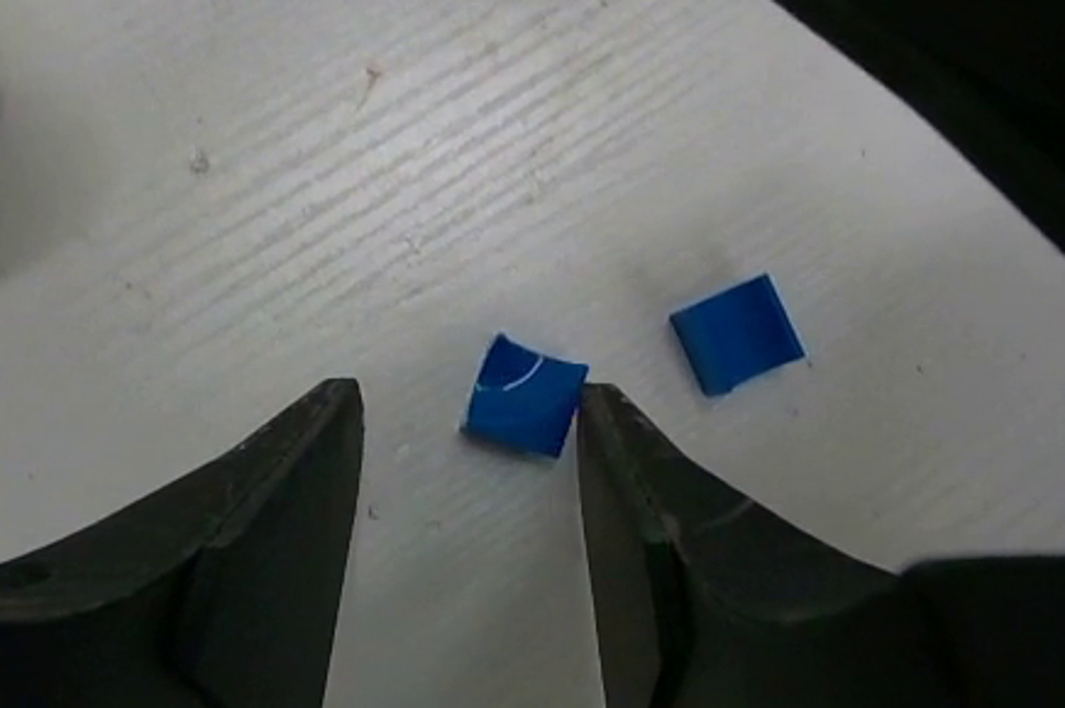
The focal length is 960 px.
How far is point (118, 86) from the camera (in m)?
0.157
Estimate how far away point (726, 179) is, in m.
0.171
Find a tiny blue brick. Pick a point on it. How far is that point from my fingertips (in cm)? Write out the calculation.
Where the fingertips would meet: at (480, 403), depth ~ 14.9 cm
Tiny blue brick: at (738, 335), depth ~ 16.0 cm
Ahead = object depth - fingertip depth = 16.0 - 14.9 = 1.1 cm
Right of the fingertips ~ 4.3 cm
Down from the fingertips ~ -1.0 cm
Straight-line distance = sqrt(ahead**2 + right**2 + down**2) = sqrt(1.1**2 + 4.3**2 + (-1.0)**2) = 4.5 cm
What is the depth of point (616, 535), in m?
0.111
